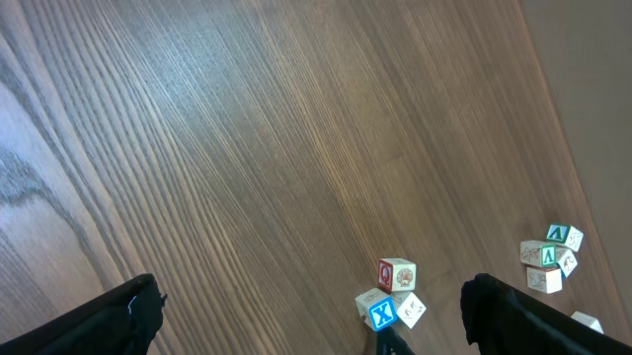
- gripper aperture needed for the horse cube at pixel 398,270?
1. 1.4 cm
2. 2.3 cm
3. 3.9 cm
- 3. 3.9 cm
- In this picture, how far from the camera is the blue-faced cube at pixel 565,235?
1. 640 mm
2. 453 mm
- 2. 453 mm
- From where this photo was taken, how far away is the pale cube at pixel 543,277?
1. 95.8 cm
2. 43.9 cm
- 2. 43.9 cm
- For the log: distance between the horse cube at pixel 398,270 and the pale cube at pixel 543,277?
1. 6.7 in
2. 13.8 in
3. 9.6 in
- 3. 9.6 in
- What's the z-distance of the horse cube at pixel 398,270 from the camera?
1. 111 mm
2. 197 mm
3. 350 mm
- 3. 350 mm
